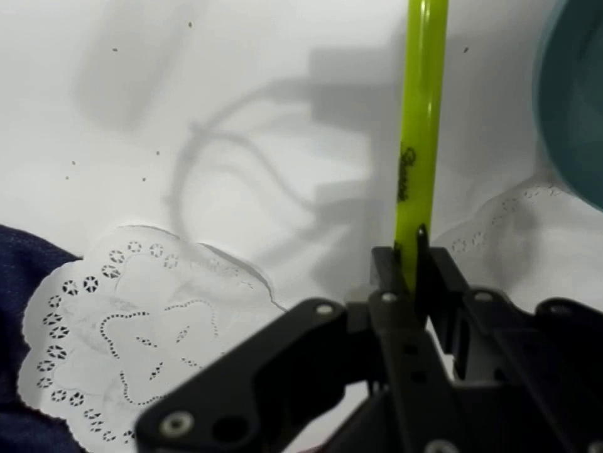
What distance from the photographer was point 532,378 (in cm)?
8.6

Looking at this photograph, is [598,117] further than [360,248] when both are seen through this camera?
No

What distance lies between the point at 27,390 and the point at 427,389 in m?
0.417

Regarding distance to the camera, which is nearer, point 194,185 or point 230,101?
point 230,101

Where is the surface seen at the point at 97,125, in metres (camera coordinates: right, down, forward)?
(-0.145, -0.072, 0.337)

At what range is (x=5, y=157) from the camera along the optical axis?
14.26 inches

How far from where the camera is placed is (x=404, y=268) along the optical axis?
159mm

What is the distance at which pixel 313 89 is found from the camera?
0.302 m

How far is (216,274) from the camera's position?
381 millimetres

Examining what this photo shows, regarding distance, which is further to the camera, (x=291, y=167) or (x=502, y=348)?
(x=291, y=167)

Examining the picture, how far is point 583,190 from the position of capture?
24.8 cm

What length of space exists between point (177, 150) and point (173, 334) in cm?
16.6

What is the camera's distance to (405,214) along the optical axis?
0.505 ft

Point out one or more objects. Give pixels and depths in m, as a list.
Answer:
- slim yellow-green pen (423,114): 0.143 m

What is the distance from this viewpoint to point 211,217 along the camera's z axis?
358 millimetres

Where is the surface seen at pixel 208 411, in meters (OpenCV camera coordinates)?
(-0.017, 0.034, 0.086)

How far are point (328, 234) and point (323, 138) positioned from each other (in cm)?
7.5

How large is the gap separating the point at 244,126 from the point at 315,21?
3.26 inches
